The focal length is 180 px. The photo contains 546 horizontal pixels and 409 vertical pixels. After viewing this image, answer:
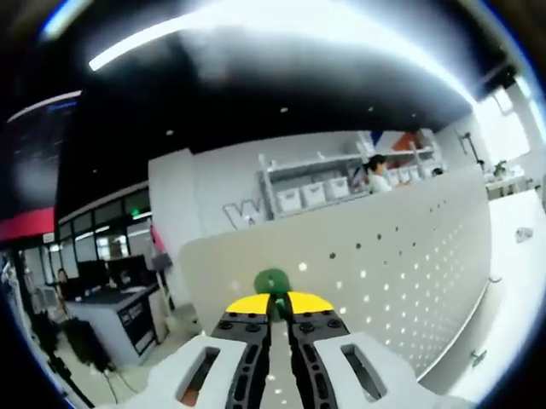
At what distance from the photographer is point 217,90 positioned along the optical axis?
1625mm

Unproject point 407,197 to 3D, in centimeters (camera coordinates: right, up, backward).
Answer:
(14.2, 1.2, -15.8)

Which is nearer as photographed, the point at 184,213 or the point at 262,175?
the point at 184,213

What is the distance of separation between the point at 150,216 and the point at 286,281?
11.383 feet

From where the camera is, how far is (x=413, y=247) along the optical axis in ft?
0.495

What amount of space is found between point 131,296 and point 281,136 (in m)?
3.133

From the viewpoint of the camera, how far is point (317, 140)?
298.7 centimetres

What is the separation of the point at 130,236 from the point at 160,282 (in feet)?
4.803

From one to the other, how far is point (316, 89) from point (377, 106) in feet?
4.418

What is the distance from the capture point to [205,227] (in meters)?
2.526

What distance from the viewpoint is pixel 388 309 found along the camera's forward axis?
0.137m

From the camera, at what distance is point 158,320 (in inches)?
61.98

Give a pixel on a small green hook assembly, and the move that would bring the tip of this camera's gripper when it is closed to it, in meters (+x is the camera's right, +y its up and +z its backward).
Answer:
[272,282], offset (0.000, -0.002, 0.004)

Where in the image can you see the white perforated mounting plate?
[401, 264]

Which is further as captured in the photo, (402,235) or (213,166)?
(213,166)

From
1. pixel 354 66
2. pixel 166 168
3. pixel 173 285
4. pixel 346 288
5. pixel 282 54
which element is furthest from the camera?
pixel 166 168

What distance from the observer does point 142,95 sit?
1231 mm

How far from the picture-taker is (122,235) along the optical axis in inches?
101.17

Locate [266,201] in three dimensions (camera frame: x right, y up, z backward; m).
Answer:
(-0.132, 0.097, -2.675)

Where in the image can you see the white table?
(520, 256)
